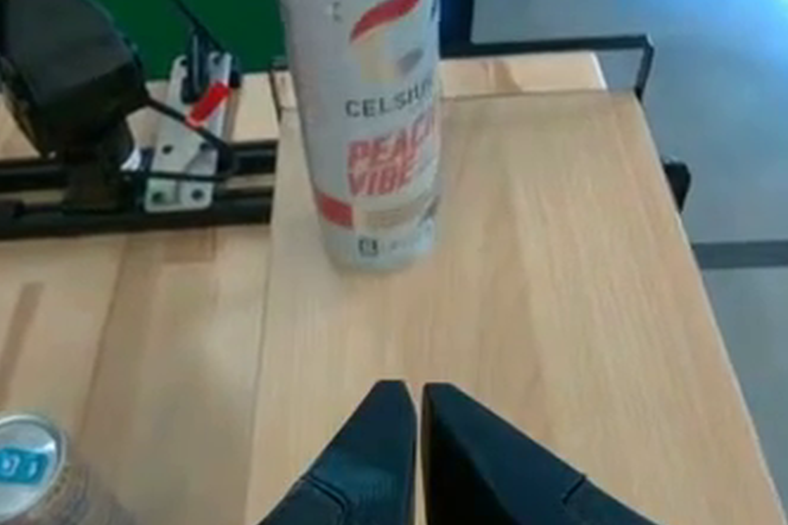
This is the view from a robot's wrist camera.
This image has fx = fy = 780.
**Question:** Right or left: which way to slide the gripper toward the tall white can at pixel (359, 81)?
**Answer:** left

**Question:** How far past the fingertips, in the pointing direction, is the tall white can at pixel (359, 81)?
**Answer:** approximately 20.8 cm

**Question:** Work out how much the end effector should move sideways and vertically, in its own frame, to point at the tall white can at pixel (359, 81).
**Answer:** 1.0 cm to the left, 2.6 cm up

